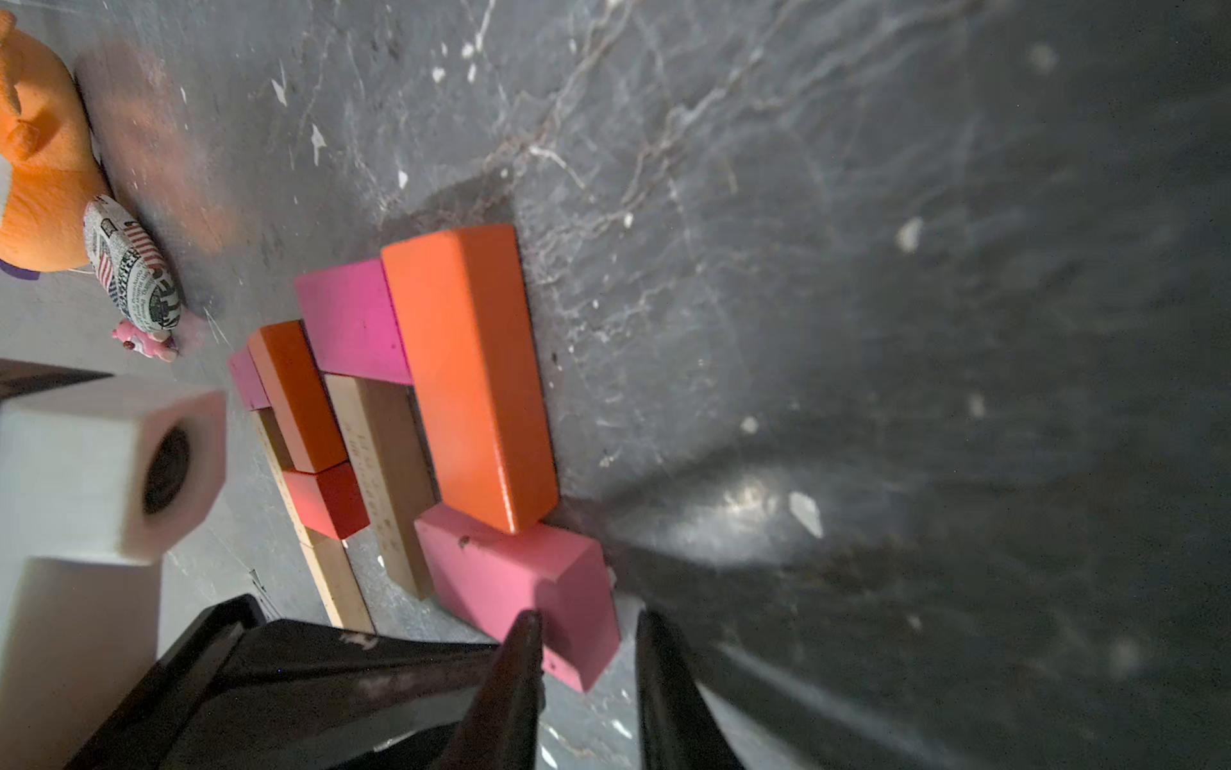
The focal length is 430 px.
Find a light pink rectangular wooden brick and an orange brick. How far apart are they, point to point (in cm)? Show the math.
Light pink rectangular wooden brick: at (497, 573), depth: about 10.5 cm
Orange brick: at (455, 271), depth: about 8.1 cm
Offset in the image plane: about 6.3 cm
Depth offset = 10.5 - 8.1 = 2.4 cm
Straight-line distance = sqrt(offset in the image plane^2 + depth offset^2) = sqrt(6.3^2 + 2.4^2) = 6.7 cm
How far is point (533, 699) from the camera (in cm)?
7.9
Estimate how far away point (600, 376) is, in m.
0.087
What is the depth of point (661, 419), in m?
0.081
